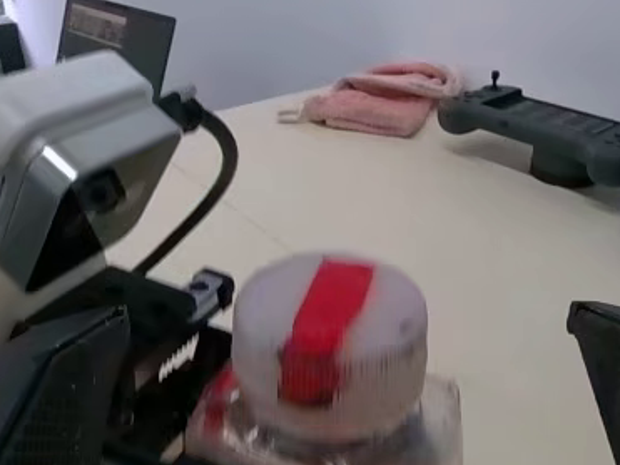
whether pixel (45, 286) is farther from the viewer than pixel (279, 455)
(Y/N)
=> Y
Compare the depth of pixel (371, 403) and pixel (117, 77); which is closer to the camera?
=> pixel (371, 403)
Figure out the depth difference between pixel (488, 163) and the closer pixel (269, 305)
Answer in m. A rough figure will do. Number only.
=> 0.56
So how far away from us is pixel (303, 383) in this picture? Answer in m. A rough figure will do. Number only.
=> 0.11
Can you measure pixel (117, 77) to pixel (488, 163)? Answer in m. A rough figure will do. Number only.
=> 0.58
